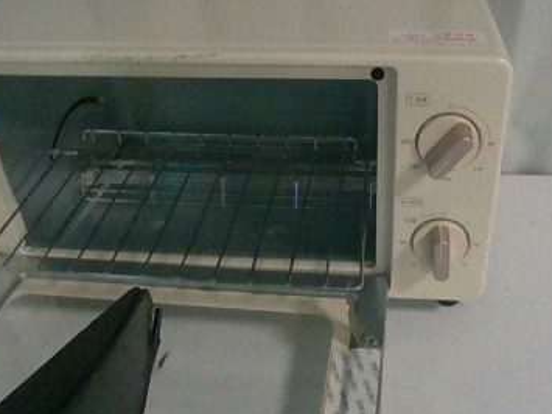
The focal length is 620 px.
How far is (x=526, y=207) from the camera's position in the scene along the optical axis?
1.800 ft

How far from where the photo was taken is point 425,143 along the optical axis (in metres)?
0.349

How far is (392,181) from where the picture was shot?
1.230ft

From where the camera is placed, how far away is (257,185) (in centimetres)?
53.0

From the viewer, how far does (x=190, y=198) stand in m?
0.531

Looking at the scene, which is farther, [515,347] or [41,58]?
[515,347]

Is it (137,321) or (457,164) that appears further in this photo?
(457,164)

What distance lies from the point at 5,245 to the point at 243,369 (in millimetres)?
197

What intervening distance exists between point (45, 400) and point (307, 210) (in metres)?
0.430

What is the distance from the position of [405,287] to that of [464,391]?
0.247ft

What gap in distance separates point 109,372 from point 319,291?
1.159ft

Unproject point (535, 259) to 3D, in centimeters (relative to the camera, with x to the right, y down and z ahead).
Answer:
(21.1, 4.3, 49.2)

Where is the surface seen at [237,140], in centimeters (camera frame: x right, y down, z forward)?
(-3.5, -6.2, 57.8)

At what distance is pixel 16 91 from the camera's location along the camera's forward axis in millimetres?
445

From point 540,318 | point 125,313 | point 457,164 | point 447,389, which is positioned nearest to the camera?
point 125,313

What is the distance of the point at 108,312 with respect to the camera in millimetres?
94

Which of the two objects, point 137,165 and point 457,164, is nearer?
point 457,164

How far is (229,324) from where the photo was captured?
0.456 meters

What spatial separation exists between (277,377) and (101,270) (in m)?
0.146

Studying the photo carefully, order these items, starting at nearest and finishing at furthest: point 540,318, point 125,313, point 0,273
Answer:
point 125,313
point 540,318
point 0,273

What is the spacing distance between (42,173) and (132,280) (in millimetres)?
117

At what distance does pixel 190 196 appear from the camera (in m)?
0.532

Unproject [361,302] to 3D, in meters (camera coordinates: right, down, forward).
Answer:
(0.060, 0.066, 0.436)
